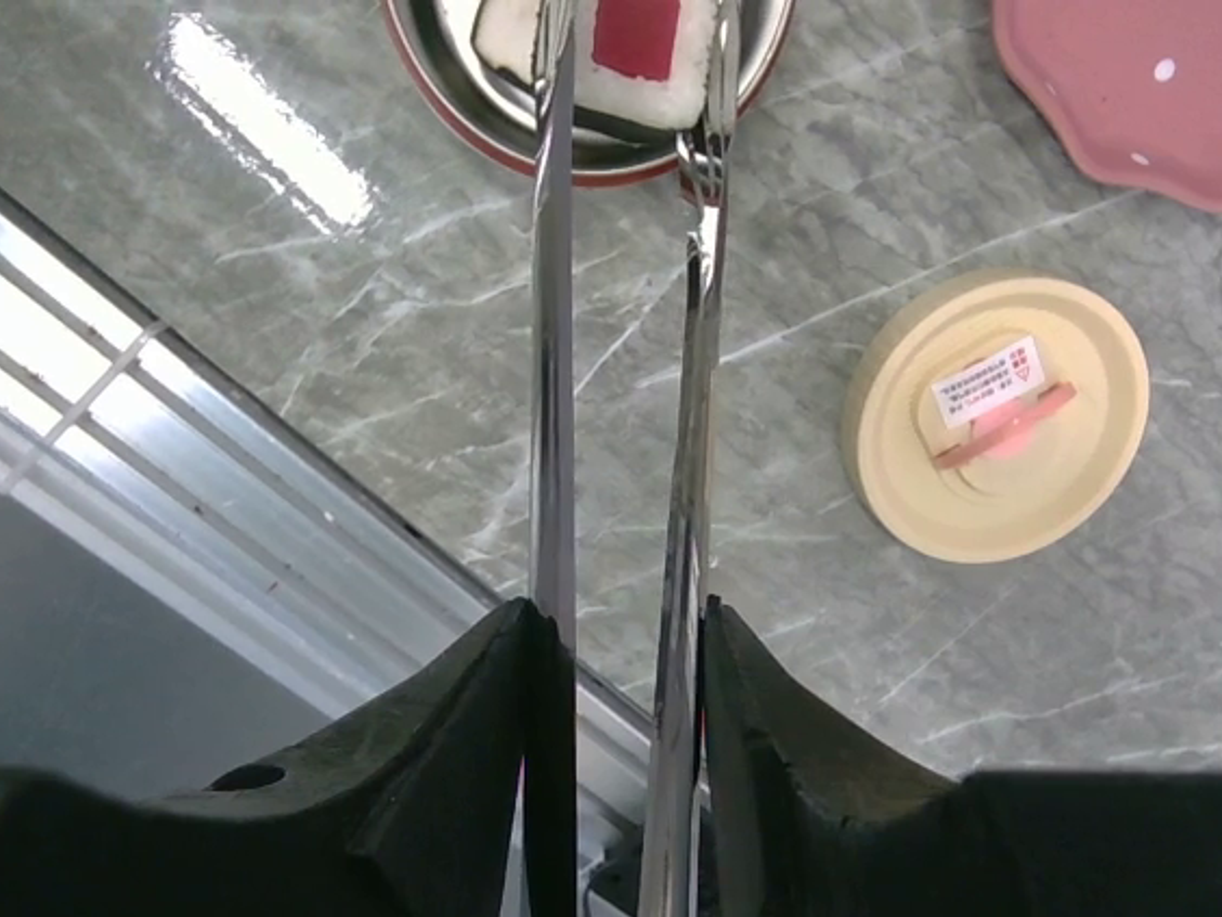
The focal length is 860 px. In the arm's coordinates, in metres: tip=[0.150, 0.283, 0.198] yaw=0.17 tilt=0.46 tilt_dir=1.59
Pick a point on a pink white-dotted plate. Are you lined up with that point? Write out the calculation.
Pink white-dotted plate: at (1184, 98)
Where the gripper would land: (600, 360)
Offset right in the image ≈ 0.203 m
Offset up in the image ≈ 0.089 m
Image right, in the arm's axes = (cos(yaw), sin(yaw)) = (cos(0.17), sin(0.17)) = (0.986, 0.169)
Image up, in the arm's axes = (-sin(yaw), cos(yaw)) = (-0.169, 0.986)
Move = offset right × image right + offset up × image up = 0.203 × (0.986, 0.169) + 0.089 × (-0.169, 0.986) = (0.185, 0.122) m
Goal = tip + move = (0.150, 0.283) + (0.185, 0.122) = (0.335, 0.405) m
Length of the move = √(0.185² + 0.122²) = 0.222 m
Lined up (within 0.02 m)? 0.222 ≥ 0.02, so no
